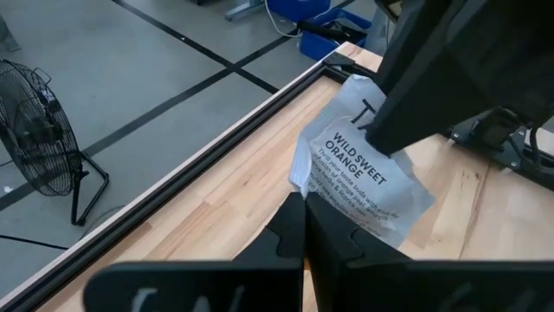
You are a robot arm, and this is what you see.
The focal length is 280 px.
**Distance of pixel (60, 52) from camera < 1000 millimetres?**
No.

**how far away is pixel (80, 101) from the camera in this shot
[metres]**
1.709 metres.

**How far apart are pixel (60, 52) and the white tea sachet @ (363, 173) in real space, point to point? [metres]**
2.605 metres.

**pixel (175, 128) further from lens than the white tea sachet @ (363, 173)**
Yes.

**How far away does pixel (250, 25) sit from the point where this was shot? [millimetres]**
2519 millimetres.

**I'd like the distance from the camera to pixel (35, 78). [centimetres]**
99.6 centimetres.

